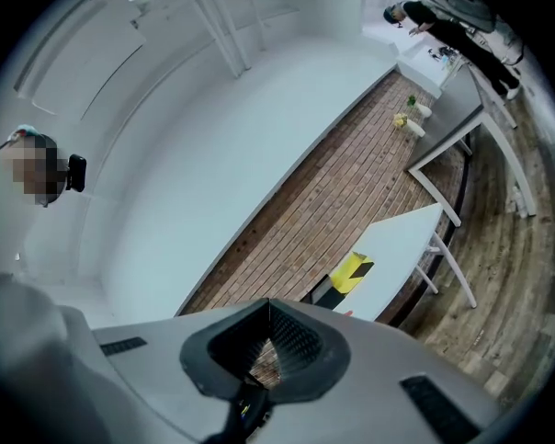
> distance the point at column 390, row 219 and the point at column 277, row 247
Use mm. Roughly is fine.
725 mm
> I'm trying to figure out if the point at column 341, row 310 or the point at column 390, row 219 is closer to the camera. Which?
the point at column 341, row 310
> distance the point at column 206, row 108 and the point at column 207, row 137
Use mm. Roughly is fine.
486 mm
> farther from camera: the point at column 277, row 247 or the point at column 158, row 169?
the point at column 158, row 169
